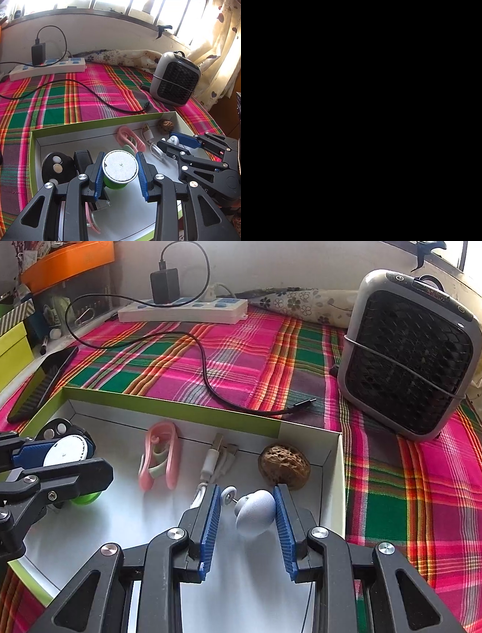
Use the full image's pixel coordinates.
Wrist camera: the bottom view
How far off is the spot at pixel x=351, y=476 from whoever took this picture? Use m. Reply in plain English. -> The estimated depth of the spot at pixel x=351, y=476 from the camera is 0.146 m.
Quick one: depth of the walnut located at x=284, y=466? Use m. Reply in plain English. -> The walnut located at x=284, y=466 lies at roughly 0.121 m from the camera.
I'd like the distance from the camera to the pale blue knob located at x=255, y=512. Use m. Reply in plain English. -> The pale blue knob located at x=255, y=512 sits 0.101 m from the camera.
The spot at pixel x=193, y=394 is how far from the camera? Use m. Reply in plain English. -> The distance from the camera to the spot at pixel x=193, y=394 comes out to 0.199 m.
